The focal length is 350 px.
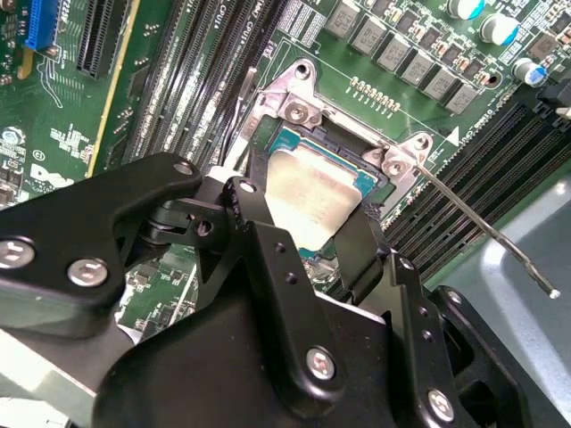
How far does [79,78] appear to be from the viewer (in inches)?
5.24

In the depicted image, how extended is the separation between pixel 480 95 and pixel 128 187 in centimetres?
12.5

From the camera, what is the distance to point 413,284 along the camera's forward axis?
0.10m

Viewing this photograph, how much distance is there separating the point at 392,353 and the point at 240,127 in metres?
0.10

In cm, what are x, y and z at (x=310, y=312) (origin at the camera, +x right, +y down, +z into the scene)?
(0.5, 2.0, 7.1)

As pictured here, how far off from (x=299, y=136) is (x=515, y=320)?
0.385 ft

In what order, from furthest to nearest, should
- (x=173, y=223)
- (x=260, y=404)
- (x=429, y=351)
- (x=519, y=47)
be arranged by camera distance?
1. (x=519, y=47)
2. (x=173, y=223)
3. (x=429, y=351)
4. (x=260, y=404)

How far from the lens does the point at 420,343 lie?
0.08 metres

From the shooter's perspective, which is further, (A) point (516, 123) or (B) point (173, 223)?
(A) point (516, 123)

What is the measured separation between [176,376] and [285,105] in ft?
0.34

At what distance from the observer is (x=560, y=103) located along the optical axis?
0.373ft

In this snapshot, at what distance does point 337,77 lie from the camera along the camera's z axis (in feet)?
0.42

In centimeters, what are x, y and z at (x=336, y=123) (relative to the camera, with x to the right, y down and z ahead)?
(2.0, -3.3, 13.1)

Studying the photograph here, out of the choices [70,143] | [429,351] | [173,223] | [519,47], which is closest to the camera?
[429,351]

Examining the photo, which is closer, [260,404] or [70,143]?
[260,404]

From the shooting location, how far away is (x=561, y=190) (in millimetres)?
151

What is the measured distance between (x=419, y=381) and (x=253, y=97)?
0.11 metres

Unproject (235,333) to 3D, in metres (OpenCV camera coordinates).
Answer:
(-0.009, 0.023, 0.067)

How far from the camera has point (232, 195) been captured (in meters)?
0.10

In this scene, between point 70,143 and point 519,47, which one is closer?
point 519,47

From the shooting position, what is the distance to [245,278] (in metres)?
0.09

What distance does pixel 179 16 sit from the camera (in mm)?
118

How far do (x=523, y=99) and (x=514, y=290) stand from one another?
0.08m
